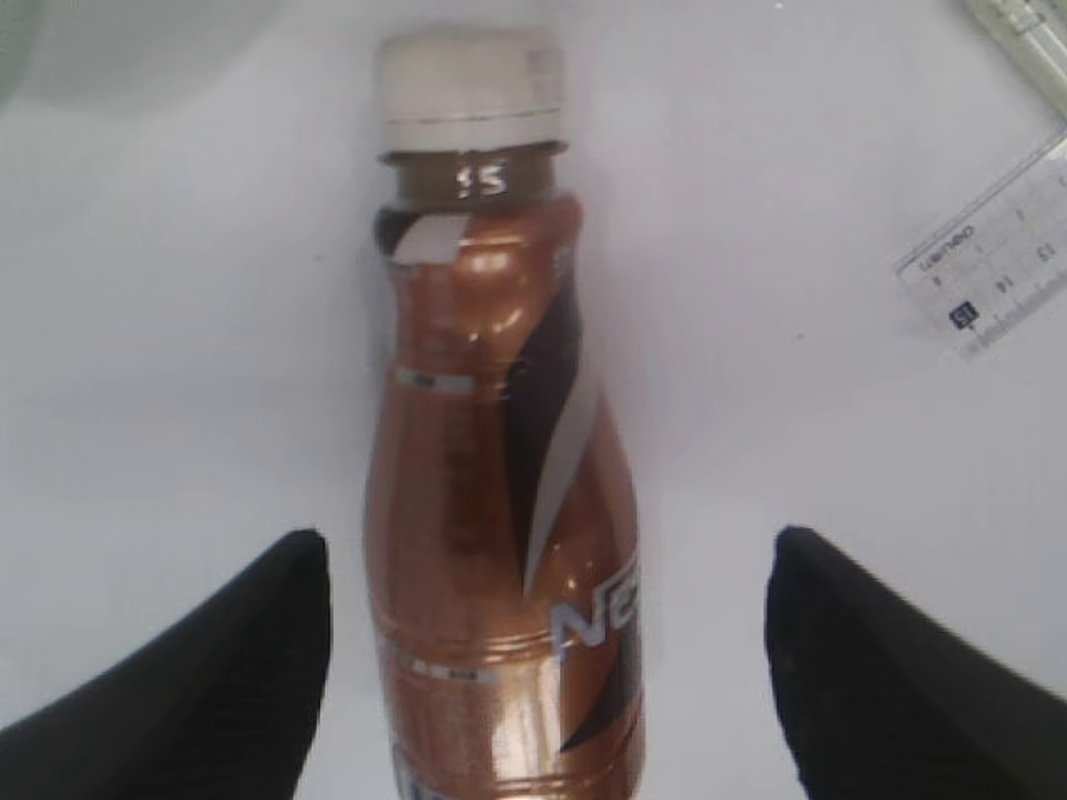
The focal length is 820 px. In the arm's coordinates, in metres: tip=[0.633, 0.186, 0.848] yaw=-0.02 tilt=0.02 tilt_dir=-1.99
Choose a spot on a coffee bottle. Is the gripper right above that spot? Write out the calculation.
Coffee bottle: at (500, 549)
Spot straight below the gripper: (549, 502)
Offset right in the picture ~ -0.009 m
Offset up in the picture ~ -0.007 m
Picture right, in the arm's axes = (cos(yaw), sin(yaw)) = (cos(-0.02), sin(-0.02)) = (1.000, -0.020)
Picture up, in the arm's axes = (-sin(yaw), cos(yaw)) = (0.020, 1.000)
Move = offset right * picture right + offset up * picture up = -0.009 * (1.000, -0.020) + (-0.007) * (0.020, 1.000) = (-0.009, -0.007) m
New position = tip + move = (0.633, 0.186) + (-0.009, -0.007) = (0.624, 0.179) m
Distance to move = sqrt((-0.009)**2 + (-0.007)**2) = 0.011 m
Lined up (within 0.02 m)? 0.011 < 0.02, so yes
